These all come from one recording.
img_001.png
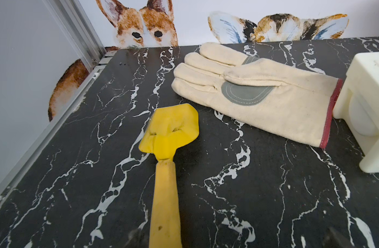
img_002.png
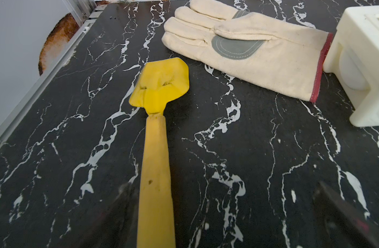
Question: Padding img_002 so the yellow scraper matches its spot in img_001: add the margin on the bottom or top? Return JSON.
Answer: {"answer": "top"}

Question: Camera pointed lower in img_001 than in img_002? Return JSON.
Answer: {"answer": "no"}

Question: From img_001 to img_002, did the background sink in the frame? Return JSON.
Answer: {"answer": "no"}

